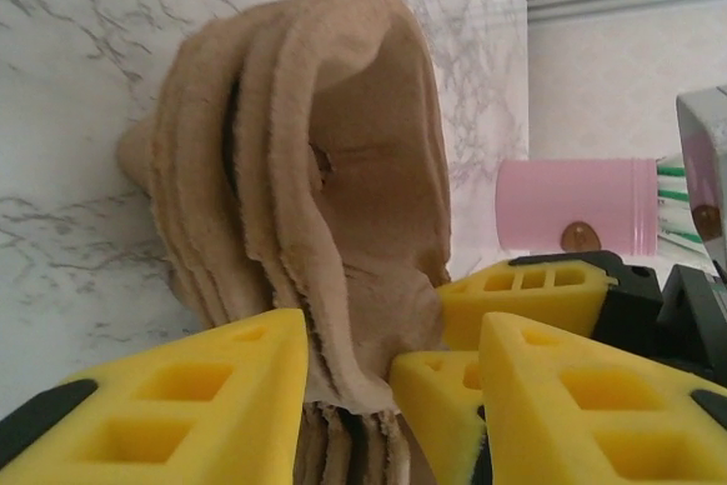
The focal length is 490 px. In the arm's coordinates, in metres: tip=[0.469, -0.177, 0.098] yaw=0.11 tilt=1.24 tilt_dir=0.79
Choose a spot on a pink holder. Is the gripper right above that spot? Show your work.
Pink holder: at (544, 196)
Where the gripper would land: (338, 329)
Offset right in the picture ≈ 0.440 m
Offset up in the picture ≈ 0.065 m
Picture right, in the arm's axes = (cos(yaw), sin(yaw)) = (cos(0.11), sin(0.11)) = (0.994, 0.110)
Picture up, in the arm's axes = (-sin(yaw), cos(yaw)) = (-0.110, 0.994)
Move = offset right × picture right + offset up × picture up = 0.440 × (0.994, 0.110) + 0.065 × (-0.110, 0.994) = (0.430, 0.113) m
Target = tip + move = (0.469, -0.177) + (0.430, 0.113) = (0.899, -0.064) m
Distance to move = √(0.430² + 0.113²) = 0.445 m
Lined up (within 0.02 m)? 0.445 ≥ 0.02, so no
